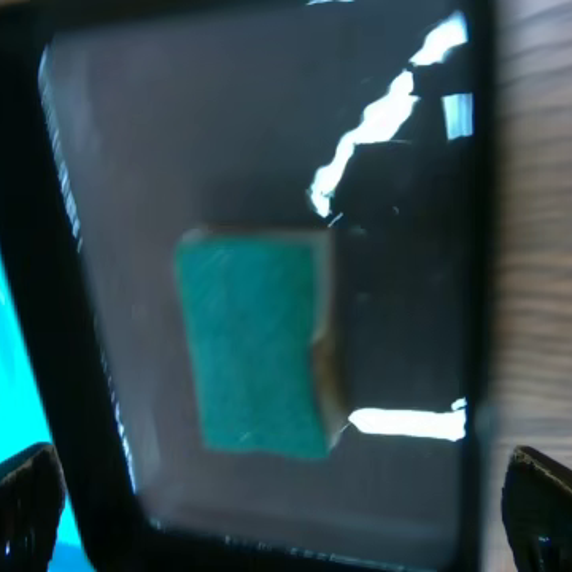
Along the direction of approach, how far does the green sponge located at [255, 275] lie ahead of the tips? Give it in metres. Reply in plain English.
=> Along the gripper's pointing direction, the green sponge located at [255, 275] lies ahead of the fingertips by 0.103 metres.
